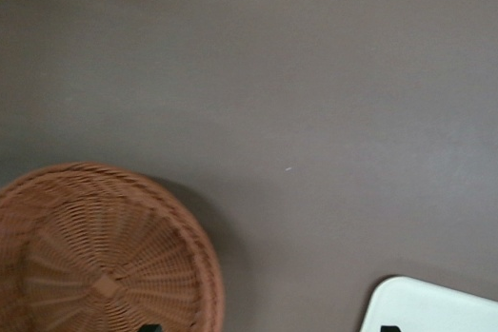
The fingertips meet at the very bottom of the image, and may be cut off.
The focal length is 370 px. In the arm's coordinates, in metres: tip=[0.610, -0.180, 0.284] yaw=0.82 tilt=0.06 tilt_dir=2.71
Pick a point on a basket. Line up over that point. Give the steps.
Basket: at (101, 254)
Where the gripper would land: (294, 228)
Offset right in the picture: about -0.229 m
Offset up in the picture: about -0.027 m
Picture right, in the arm's axes = (cos(yaw), sin(yaw)) = (cos(0.82), sin(0.82)) = (0.682, 0.731)
Picture up, in the arm's axes = (-sin(yaw), cos(yaw)) = (-0.731, 0.682)
Move = offset right * picture right + offset up * picture up = -0.229 * (0.682, 0.731) + (-0.027) * (-0.731, 0.682) = (-0.136, -0.186) m
Target = tip + move = (0.610, -0.180) + (-0.136, -0.186) = (0.474, -0.366) m
Distance to move = sqrt((-0.136)^2 + (-0.186)^2) = 0.230 m
Lined up before the move (within 0.02 m)? 0.230 >= 0.02, so no
